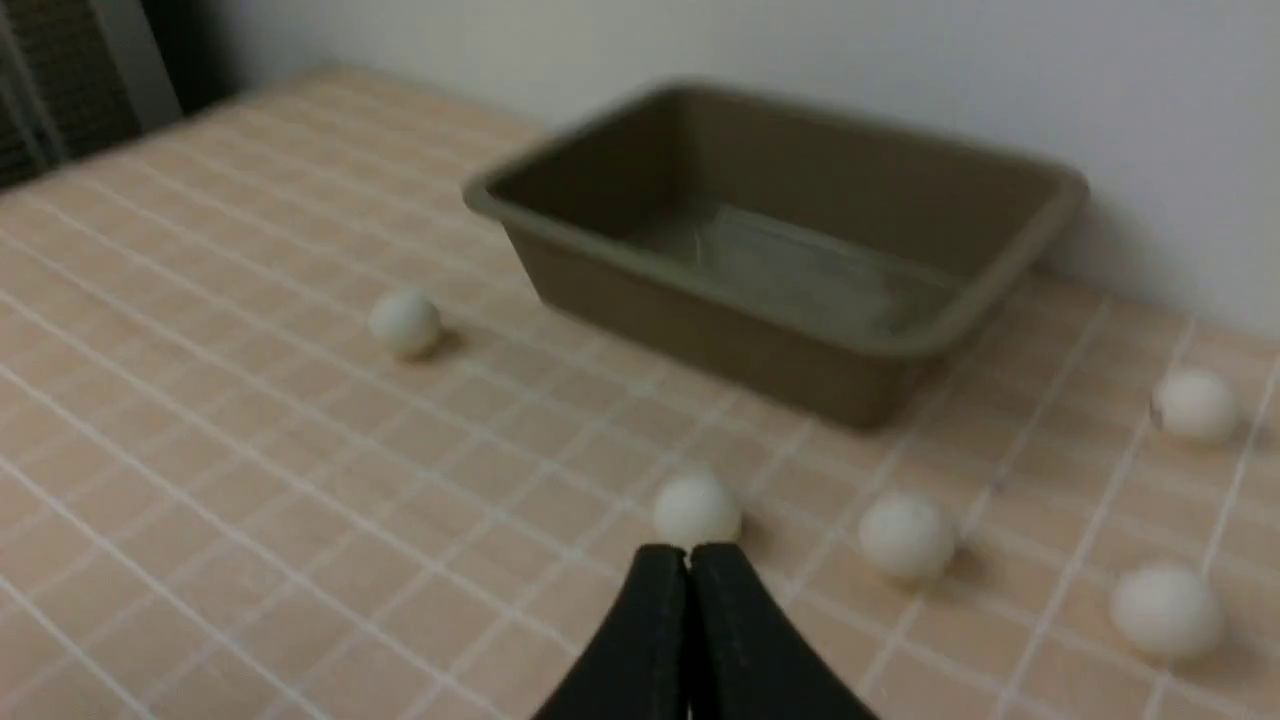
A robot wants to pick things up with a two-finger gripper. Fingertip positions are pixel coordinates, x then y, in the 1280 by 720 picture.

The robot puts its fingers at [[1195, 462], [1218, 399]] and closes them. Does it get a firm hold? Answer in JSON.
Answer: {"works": true}

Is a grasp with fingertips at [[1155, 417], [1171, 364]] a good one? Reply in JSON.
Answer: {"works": false, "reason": "finger_hits_object"}

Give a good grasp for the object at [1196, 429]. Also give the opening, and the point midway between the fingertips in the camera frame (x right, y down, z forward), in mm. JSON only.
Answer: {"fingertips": [[1135, 391], [1247, 453]], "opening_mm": 59, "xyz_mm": [268, 23, 460]}

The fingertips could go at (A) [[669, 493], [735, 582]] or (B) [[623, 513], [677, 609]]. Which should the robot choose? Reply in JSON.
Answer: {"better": "A", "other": "slips"}

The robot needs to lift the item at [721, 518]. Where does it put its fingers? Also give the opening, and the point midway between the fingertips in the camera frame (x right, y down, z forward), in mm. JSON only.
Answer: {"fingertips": [[638, 536], [747, 510]], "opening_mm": 53, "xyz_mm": [16, 69, 424]}

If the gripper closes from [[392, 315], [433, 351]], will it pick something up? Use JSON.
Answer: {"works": true}

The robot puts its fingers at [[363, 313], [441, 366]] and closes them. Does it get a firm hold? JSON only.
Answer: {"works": true}

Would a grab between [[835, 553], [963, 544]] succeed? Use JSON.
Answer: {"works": true}

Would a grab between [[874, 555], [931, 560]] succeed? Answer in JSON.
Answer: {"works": false, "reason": "too_narrow"}

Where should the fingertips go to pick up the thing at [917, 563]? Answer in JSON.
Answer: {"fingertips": [[841, 550], [966, 565]]}

